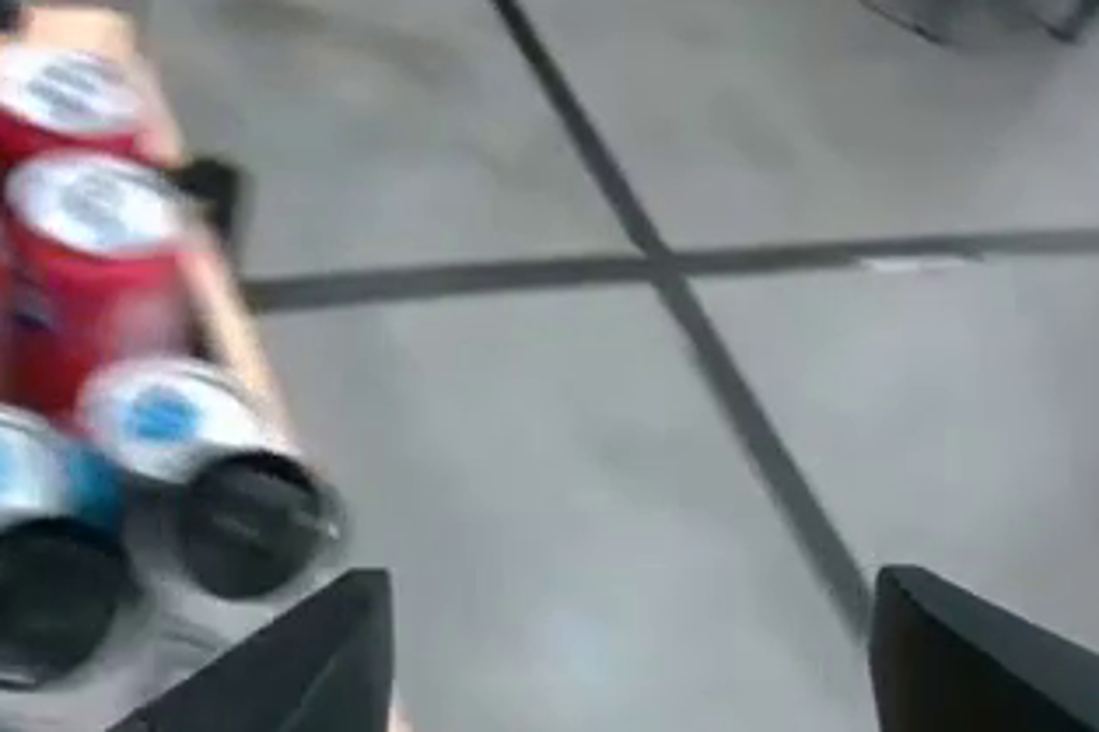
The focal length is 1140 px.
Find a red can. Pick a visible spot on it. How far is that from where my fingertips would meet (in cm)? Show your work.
Where the fingertips would meet: pixel (653, 636), depth ~ 10.9 cm
Red can: pixel (99, 225), depth ~ 43.6 cm
Ahead = object depth - fingertip depth = 43.6 - 10.9 = 32.7 cm
Right of the fingertips ~ -18.1 cm
Down from the fingertips ~ -10.2 cm
Total distance = sqrt(ahead**2 + right**2 + down**2) = sqrt(32.7**2 + (-18.1)**2 + (-10.2)**2) = 38.7 cm
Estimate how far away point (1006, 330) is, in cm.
235.4
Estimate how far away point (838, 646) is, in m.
1.72
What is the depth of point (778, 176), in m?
2.42
